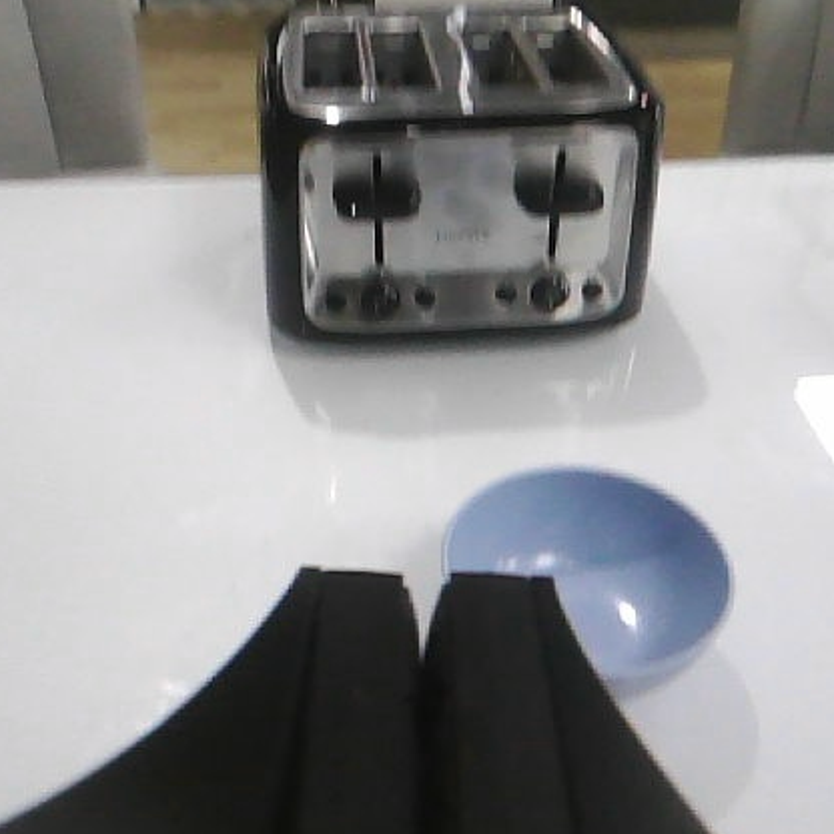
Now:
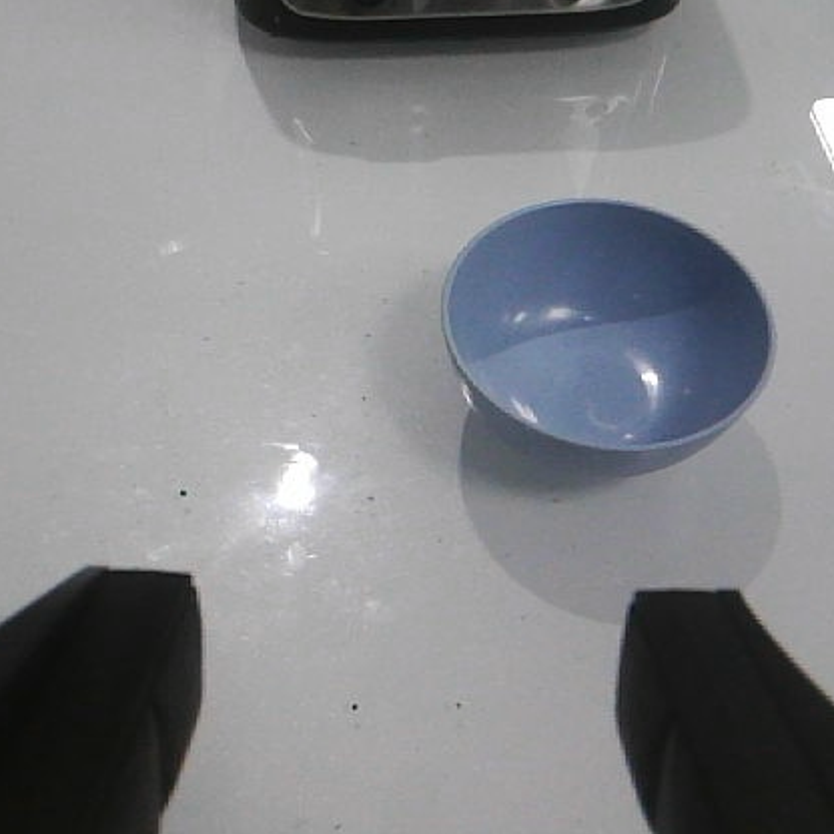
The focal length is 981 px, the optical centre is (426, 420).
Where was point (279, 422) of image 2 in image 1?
hidden
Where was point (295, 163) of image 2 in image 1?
[316, 441]
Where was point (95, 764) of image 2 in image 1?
on the gripper
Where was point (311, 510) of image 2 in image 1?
hidden
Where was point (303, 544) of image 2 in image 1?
hidden
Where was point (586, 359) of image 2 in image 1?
[572, 603]
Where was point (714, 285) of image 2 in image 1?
[680, 534]
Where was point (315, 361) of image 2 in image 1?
hidden
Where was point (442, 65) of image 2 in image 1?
[442, 361]
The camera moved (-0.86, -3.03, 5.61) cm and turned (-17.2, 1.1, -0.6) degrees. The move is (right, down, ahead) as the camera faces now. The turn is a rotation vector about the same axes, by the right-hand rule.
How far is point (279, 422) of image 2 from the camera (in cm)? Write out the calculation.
Match in image 1: hidden, so can't triangulate
Depth ≈ 43.0 cm
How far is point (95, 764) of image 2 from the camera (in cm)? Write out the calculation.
Match in image 1: it moves with the camera, so can't triangulate
Depth ≈ 8.3 cm
